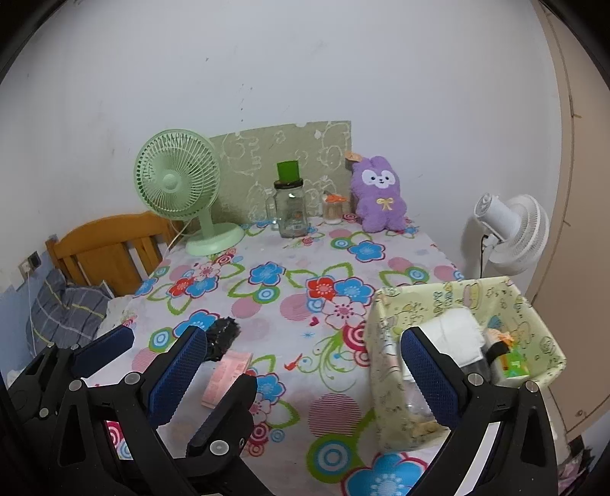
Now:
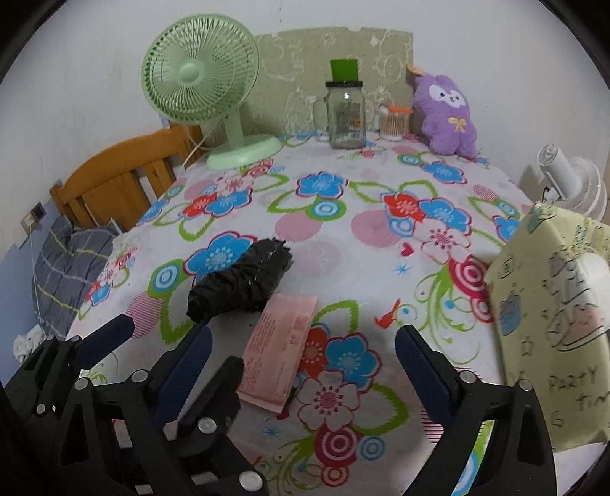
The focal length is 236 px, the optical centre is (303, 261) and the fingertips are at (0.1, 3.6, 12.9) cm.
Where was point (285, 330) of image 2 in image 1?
[231, 370]
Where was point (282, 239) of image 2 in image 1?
[233, 317]
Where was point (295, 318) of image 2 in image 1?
[237, 364]
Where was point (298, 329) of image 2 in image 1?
[238, 369]
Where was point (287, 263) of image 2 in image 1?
[235, 333]
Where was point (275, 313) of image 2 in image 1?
[227, 361]
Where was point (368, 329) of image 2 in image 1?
[279, 371]
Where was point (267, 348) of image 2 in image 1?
[221, 380]
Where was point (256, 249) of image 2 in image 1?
[216, 324]
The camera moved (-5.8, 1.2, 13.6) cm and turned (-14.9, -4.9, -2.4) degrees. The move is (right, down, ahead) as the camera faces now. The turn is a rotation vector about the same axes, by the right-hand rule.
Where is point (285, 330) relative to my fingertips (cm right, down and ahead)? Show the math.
In image 1: (231, 370)
Lens distortion: too large to triangulate
Estimated depth: about 16.4 cm
Right of the camera: about -1.3 cm
Down from the camera: about 5.0 cm
From the fingertips = (right, down, depth) - fingertips = (-1.3, 5.0, 16.4) - (0.1, 3.6, 12.9) = (-1.4, 1.4, 3.5) cm
Is that point where the fingertips would close? no
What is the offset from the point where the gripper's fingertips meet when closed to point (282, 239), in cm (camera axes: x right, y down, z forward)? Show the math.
In image 1: (233, 317)
Lens distortion: too large to triangulate
Estimated depth: about 25.1 cm
Right of the camera = (x - centre x) * depth / focal length = (282 - 303) * 25.1 / 236 = -2.2 cm
Down from the camera = (y - centre y) * depth / focal length = (239 - 261) * 25.1 / 236 = -2.3 cm
From the fingertips = (right, down, depth) - fingertips = (-2.2, -2.3, 25.1) - (0.1, 3.6, 12.9) = (-2.3, -5.9, 12.2) cm
Is that point where the fingertips would close? no
